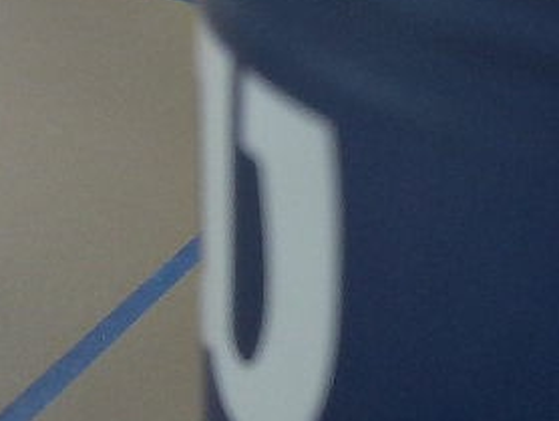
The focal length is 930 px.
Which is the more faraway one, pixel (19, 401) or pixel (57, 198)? Pixel (57, 198) is farther.
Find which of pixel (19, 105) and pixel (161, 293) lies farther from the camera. I think pixel (19, 105).
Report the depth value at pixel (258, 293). Estimated at 16.7 centimetres.
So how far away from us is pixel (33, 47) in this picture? It's about 53.8 centimetres away.
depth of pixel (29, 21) It's roughly 57.1 centimetres from the lens.
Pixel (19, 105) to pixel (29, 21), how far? Best guess: 11.3 centimetres.
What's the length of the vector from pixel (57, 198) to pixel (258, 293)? It comes to 25.8 centimetres.
